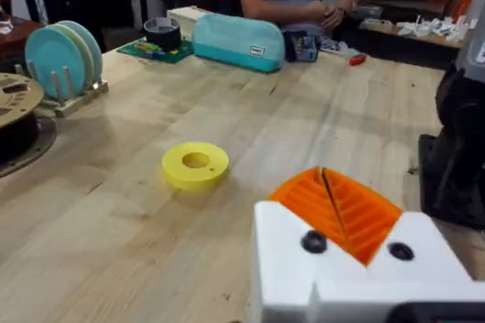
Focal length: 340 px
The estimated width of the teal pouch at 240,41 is 10 cm.
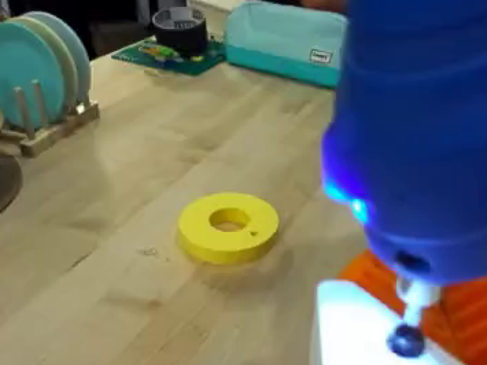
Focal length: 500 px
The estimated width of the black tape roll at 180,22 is 8 cm.
